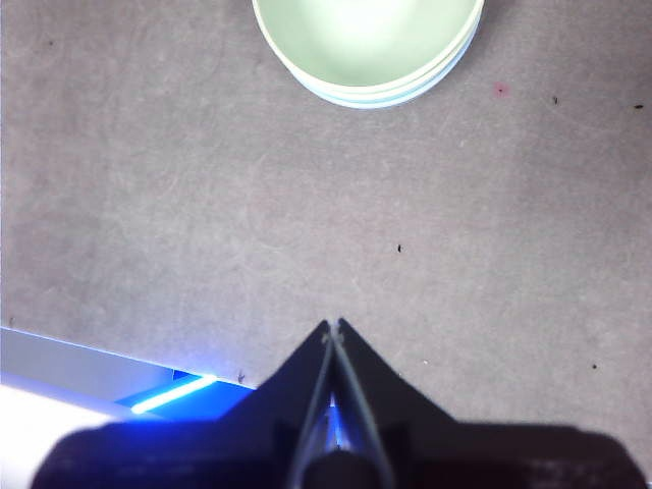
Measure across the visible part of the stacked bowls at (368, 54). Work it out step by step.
Physical size ≈ 11.2 cm
Opposite edges: (275, 54), (463, 54)
Size in pixels = 463 − 275 = 188 px
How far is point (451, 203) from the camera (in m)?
0.337
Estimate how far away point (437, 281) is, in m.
0.340
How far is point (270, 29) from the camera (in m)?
0.271
